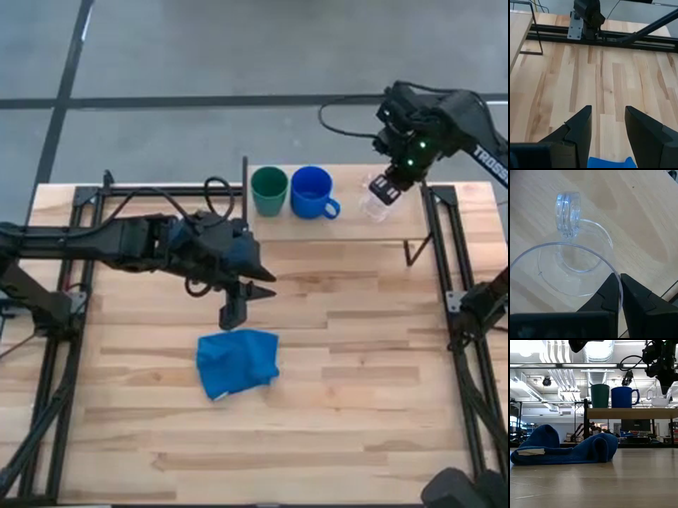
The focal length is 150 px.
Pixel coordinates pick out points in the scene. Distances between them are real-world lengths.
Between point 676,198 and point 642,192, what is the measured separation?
0.04 metres

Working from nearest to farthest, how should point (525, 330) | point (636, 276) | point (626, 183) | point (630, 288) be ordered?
point (525, 330) → point (630, 288) → point (626, 183) → point (636, 276)

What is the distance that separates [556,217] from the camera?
0.18 meters

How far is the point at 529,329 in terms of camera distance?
37mm

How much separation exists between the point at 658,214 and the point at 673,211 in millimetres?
19

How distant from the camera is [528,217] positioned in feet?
0.58

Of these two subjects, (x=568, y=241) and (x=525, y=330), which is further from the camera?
(x=568, y=241)

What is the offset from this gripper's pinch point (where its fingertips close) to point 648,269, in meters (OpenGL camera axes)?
(0.048, -0.002, -0.079)

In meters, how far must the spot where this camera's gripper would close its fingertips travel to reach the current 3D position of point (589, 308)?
0.05

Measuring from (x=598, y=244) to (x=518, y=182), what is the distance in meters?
0.11

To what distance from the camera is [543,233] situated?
0.18 metres

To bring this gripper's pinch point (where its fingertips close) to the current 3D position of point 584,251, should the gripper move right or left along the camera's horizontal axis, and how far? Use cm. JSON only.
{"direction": "left", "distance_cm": 3.2}

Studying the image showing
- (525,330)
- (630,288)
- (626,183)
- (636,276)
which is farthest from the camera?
(636,276)

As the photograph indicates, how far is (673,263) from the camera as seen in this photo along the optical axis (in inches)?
7.23

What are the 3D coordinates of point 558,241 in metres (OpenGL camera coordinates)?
(-0.040, 0.015, -0.180)

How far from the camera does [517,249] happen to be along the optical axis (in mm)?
186

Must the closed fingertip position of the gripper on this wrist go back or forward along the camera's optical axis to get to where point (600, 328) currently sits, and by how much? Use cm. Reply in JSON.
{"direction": "back", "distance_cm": 7.2}

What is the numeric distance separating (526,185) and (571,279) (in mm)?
118

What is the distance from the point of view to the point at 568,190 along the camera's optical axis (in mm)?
172

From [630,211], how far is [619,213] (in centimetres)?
1.3

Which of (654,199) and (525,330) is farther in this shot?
(654,199)

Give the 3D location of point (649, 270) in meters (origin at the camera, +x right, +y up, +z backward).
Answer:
(0.071, -0.021, -0.186)

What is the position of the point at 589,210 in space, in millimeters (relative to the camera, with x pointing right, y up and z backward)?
(-5, 50, -175)

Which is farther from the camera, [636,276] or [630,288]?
[636,276]

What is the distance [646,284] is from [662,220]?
8.2cm

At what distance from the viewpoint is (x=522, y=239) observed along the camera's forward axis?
0.18m

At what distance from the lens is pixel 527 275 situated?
0.618ft
